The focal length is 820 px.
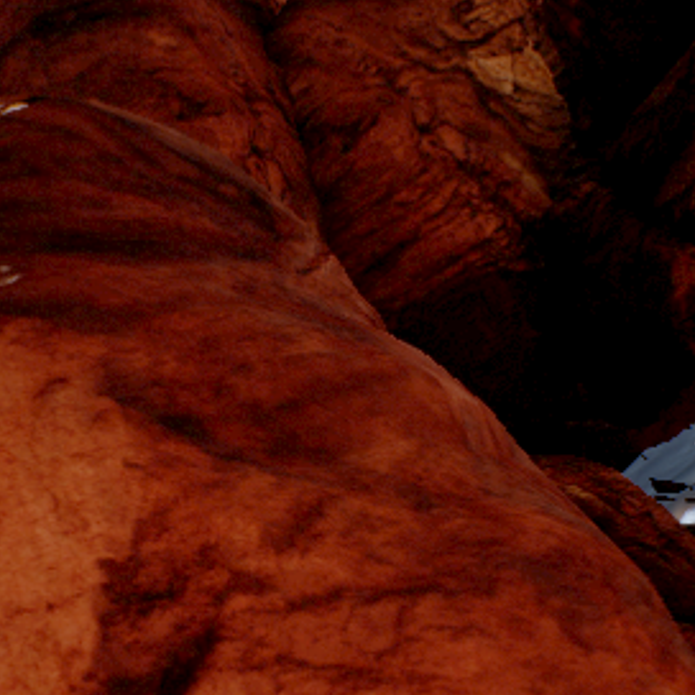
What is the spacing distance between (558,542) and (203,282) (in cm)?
524

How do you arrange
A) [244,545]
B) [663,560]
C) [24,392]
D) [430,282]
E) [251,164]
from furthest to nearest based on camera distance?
1. [430,282]
2. [251,164]
3. [663,560]
4. [24,392]
5. [244,545]

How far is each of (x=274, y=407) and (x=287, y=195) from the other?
42.7ft

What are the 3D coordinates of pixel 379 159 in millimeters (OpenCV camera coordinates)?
(686, -4565, 22140)

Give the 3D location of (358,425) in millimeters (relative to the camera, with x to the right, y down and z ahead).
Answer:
(95, 904, 9003)

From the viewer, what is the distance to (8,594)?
6777mm

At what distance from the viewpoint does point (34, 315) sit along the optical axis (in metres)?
8.53

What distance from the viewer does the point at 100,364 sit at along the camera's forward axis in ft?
27.1

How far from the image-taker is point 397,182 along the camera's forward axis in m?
22.0

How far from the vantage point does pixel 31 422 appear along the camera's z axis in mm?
7615

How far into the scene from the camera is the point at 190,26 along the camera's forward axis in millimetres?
21046

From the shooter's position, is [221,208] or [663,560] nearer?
[221,208]

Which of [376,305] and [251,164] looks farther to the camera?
[376,305]

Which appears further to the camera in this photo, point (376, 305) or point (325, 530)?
point (376, 305)

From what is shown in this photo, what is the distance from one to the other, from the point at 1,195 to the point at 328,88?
1292 cm

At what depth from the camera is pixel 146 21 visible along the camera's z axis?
67.8 ft

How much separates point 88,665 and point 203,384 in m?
3.18

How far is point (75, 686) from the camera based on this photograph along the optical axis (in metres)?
6.34

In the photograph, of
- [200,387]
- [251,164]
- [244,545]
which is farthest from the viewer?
[251,164]

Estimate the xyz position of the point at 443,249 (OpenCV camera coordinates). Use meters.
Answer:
(2.30, -2.28, 21.64)

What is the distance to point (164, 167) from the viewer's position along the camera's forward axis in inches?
517

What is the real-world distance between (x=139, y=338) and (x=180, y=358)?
476mm

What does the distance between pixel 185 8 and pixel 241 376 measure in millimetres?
15273
